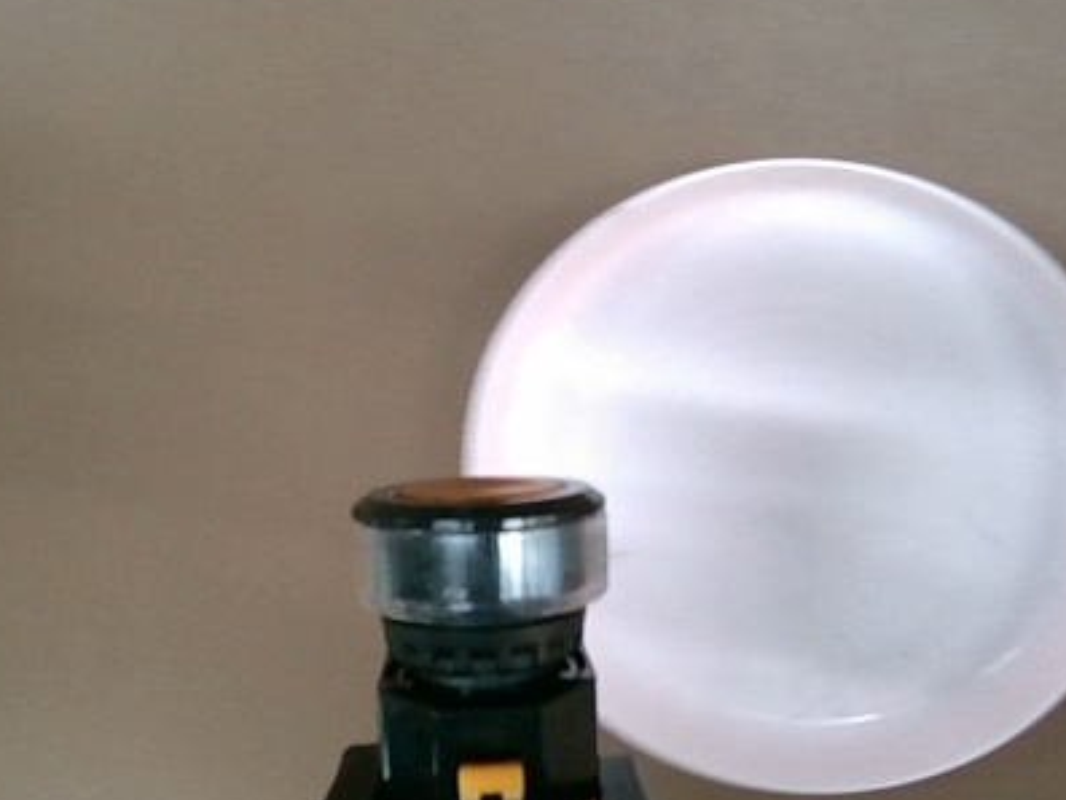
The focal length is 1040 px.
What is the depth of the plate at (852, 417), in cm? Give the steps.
Physical span ≈ 18.5 cm
Edge pixels: (671, 183), (982, 756)
Span in the image = √((982 - 671)² + (756 - 183)²) = 652 px
Distance = focal length × physical span / span in the image = 1040 × 18.5 / 652 = 29.5 cm
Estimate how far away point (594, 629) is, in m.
0.330
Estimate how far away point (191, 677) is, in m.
0.395
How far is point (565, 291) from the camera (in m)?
0.301
